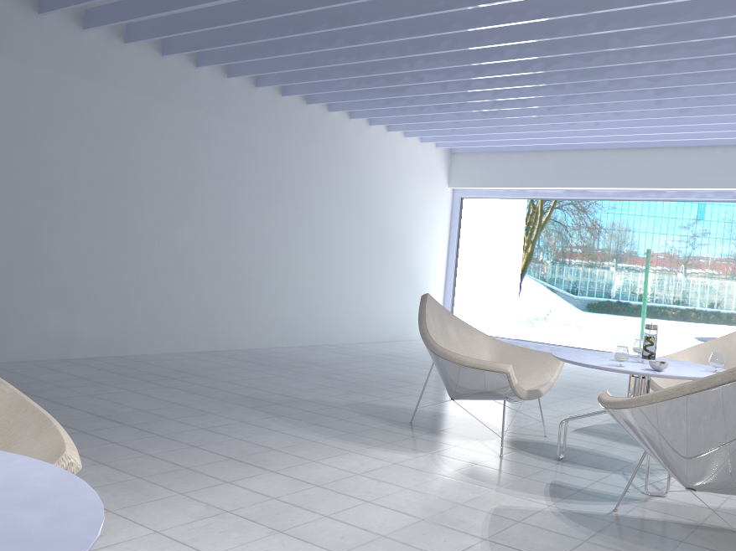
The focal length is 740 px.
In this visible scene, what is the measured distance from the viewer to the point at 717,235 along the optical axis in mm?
9410

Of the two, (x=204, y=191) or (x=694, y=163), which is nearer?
(x=204, y=191)

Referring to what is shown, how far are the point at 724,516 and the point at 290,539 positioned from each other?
5.87ft

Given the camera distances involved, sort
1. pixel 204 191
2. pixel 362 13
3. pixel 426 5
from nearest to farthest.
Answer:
pixel 426 5 < pixel 362 13 < pixel 204 191

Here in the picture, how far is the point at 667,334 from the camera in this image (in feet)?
31.9

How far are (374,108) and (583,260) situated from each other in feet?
14.7

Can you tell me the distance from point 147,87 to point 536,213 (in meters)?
6.50

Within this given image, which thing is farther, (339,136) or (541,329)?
(541,329)

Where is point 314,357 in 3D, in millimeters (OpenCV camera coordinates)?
(-490, 761, 6842)

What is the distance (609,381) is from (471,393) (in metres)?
3.50

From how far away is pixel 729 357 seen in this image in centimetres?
434

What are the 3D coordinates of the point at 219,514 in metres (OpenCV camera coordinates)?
(-0.51, 0.82, 2.52)

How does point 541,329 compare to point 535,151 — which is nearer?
point 535,151

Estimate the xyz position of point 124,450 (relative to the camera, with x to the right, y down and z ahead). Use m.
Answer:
(-1.05, 0.76, 3.22)

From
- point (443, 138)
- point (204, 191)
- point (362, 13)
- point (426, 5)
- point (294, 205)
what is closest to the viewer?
point (426, 5)

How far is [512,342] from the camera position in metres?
9.29

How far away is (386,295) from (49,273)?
4.22m

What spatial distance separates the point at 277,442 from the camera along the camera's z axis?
358 cm

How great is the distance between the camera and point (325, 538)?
237cm

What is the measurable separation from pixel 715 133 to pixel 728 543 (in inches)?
230

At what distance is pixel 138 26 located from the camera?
5759 mm

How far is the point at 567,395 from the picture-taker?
19.0 ft

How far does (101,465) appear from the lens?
9.81 feet
